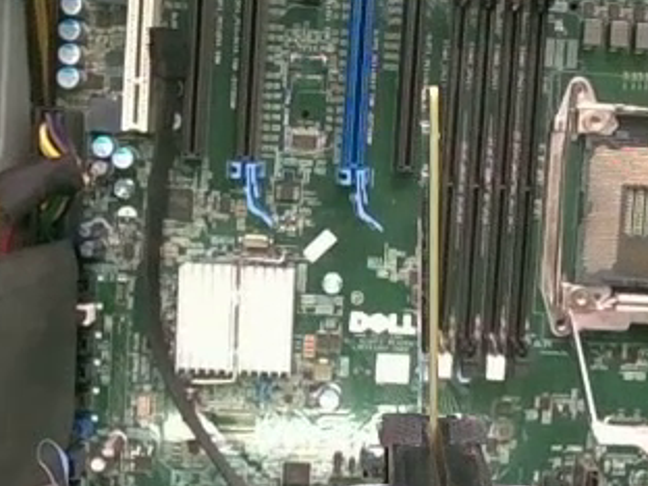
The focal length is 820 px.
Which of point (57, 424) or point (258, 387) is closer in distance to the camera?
point (57, 424)

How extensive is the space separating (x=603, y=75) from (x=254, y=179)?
143 mm

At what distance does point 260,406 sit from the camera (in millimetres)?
332

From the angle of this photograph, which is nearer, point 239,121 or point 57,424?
point 57,424

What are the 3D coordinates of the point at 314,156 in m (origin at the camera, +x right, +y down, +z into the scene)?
(-0.003, -0.034, 0.320)

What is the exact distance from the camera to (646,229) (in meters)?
0.318

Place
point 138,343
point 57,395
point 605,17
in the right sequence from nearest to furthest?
point 57,395 < point 605,17 < point 138,343

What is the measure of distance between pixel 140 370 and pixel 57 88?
0.114m

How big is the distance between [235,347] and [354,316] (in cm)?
4.7

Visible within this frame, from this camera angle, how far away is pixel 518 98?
31.3cm

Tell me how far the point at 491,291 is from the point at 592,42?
0.346ft

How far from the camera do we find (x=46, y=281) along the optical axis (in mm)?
274

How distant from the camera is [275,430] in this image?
0.333 m

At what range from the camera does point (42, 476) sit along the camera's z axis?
0.799ft

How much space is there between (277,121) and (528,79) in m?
0.099

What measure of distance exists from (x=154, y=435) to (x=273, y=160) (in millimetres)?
118

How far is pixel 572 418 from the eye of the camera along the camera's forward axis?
330 millimetres

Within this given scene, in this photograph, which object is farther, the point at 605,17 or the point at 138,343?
the point at 138,343

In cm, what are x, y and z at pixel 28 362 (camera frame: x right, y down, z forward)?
(-9.0, 3.6, 26.0)

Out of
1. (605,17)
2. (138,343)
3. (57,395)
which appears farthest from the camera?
(138,343)

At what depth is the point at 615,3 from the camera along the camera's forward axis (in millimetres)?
308

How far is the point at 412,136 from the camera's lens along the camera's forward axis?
12.40 inches

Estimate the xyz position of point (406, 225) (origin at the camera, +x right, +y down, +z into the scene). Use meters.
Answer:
(0.033, -0.007, 0.322)
